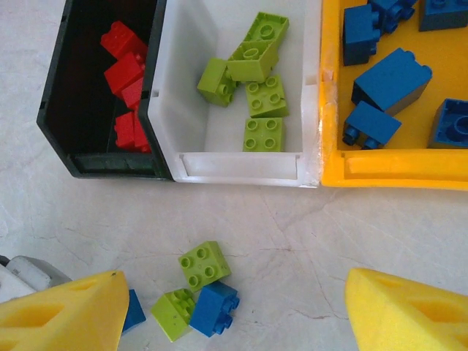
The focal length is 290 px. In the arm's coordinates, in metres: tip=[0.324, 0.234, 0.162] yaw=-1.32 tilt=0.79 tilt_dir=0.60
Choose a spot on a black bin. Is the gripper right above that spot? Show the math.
Black bin: pixel (110, 167)
Spot straight below the gripper: (295, 267)
Error right in the image ≈ -0.162 m
Error up in the image ≈ 0.091 m
Image right, in the arm's axes = (cos(yaw), sin(yaw)) = (cos(-1.32), sin(-1.32)) = (0.248, -0.969)
Image up, in the arm's axes = (-sin(yaw), cos(yaw)) = (0.969, 0.248)
Move = error right * image right + error up * image up = -0.162 * (0.248, -0.969) + 0.091 * (0.969, 0.248) = (0.048, 0.180) m
Goal = tip + move = (0.324, 0.234) + (0.048, 0.180) = (0.372, 0.414) m
Length of the move = sqrt(0.048^2 + 0.180^2) = 0.186 m
Lined up (within 0.02 m)? 0.186 >= 0.02, so no
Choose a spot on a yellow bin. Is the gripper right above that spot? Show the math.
Yellow bin: pixel (395, 168)
Spot straight below the gripper: (295, 267)
Error right in the image ≈ 0.073 m
Error up in the image ≈ 0.062 m
Image right, in the arm's axes = (cos(yaw), sin(yaw)) = (cos(-1.32), sin(-1.32)) = (0.248, -0.969)
Image up, in the arm's axes = (-sin(yaw), cos(yaw)) = (0.969, 0.248)
Move = error right * image right + error up * image up = 0.073 * (0.248, -0.969) + 0.062 * (0.969, 0.248) = (0.078, -0.055) m
Goal = tip + move = (0.324, 0.234) + (0.078, -0.055) = (0.402, 0.179) m
Length of the move = sqrt(0.078^2 + (-0.055)^2) = 0.095 m
Lined up (within 0.02 m)? 0.095 >= 0.02, so no
